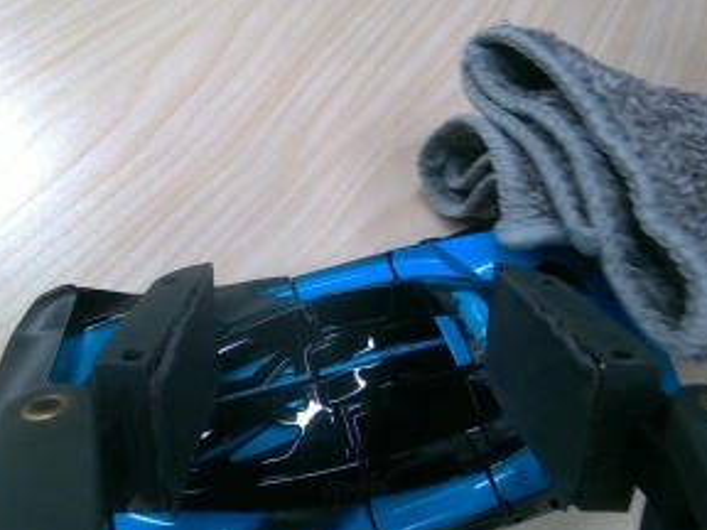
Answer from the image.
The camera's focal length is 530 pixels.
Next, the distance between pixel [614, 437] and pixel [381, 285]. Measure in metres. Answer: ~0.052 m.
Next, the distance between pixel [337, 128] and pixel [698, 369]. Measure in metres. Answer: ~0.134 m.
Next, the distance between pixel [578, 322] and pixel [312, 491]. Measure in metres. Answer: ~0.047 m.
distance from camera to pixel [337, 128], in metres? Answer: ~0.197 m.
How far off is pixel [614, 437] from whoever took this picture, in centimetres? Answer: ~6.8 cm.
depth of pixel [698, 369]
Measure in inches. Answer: ~6.1 in.
